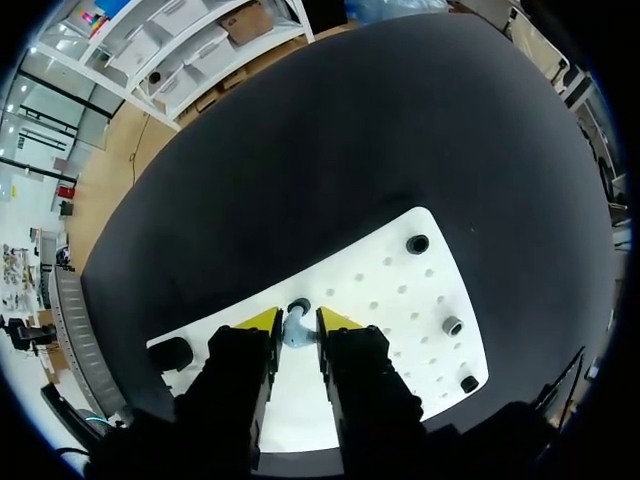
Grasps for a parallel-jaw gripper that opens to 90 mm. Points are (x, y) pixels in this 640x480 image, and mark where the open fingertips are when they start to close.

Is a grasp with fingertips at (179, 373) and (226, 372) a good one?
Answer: No

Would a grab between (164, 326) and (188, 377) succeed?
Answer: Yes

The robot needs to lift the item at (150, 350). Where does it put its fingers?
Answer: [[161, 329], [185, 375]]

